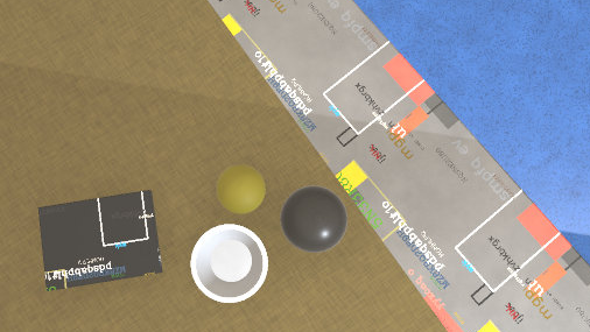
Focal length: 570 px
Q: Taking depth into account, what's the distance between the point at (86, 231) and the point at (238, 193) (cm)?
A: 14
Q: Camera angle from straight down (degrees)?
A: 9
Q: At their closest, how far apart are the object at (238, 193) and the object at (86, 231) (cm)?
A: 6
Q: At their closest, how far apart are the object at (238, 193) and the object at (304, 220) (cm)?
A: 2
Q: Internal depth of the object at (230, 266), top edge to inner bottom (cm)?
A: 6
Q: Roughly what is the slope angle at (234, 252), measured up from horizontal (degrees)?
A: 0
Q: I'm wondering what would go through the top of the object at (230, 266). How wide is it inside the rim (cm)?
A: 5
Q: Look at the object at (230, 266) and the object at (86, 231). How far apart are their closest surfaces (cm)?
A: 4
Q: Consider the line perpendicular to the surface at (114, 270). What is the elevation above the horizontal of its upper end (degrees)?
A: 90
